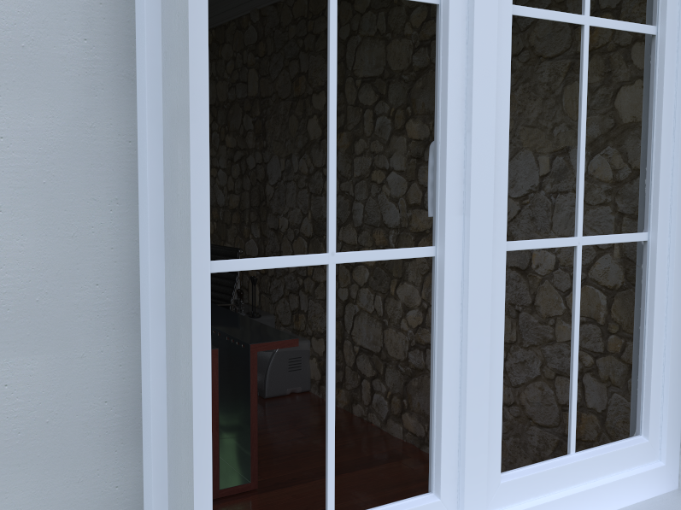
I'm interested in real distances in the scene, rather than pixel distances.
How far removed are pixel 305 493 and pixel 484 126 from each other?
101 inches

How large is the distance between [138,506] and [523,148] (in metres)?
2.58

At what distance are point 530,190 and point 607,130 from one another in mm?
493

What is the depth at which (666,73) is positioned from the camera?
6.61 feet

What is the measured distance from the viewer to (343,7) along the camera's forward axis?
15.5 ft

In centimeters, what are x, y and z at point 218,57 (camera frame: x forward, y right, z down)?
(639, -105, -169)

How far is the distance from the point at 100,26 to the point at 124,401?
70 cm

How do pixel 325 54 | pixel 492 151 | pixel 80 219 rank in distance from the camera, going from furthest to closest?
pixel 325 54 → pixel 492 151 → pixel 80 219

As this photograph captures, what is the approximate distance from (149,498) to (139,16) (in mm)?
852

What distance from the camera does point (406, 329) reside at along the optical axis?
4.37 meters

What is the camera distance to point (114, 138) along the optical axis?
54.2 inches

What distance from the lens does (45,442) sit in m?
1.37

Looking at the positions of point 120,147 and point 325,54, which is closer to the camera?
point 120,147

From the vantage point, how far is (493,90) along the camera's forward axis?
1679 mm

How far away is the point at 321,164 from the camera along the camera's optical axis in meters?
5.06

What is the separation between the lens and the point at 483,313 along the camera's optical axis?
1729 mm

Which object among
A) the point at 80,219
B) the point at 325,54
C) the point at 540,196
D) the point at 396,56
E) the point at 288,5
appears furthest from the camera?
the point at 288,5

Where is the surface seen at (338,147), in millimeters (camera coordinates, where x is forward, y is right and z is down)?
(4857, -12, -694)

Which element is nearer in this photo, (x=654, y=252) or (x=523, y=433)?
(x=654, y=252)

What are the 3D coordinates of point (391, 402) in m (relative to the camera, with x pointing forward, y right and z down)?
(4.52, 0.30, 0.87)

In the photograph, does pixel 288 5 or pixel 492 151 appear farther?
pixel 288 5

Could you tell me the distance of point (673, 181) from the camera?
2067 mm

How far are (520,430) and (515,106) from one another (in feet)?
5.01
